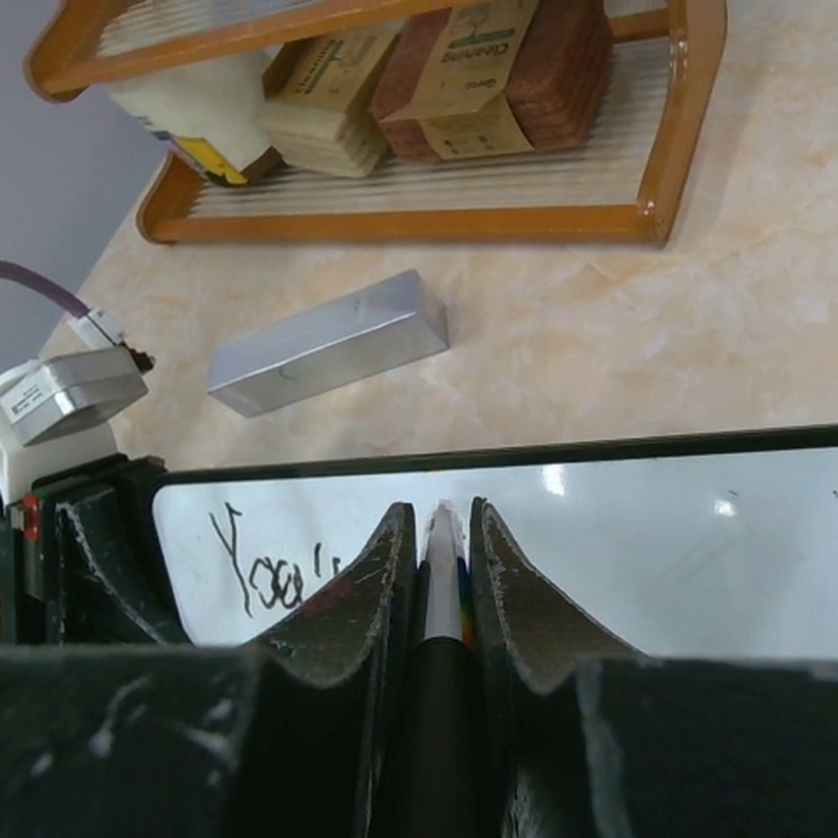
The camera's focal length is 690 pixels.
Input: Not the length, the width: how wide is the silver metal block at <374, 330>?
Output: Maybe 5.5 centimeters.
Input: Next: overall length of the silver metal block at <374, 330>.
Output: I'd put the silver metal block at <374, 330> at 17.2 centimeters.
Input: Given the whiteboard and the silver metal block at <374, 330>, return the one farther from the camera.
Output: The silver metal block is deeper.
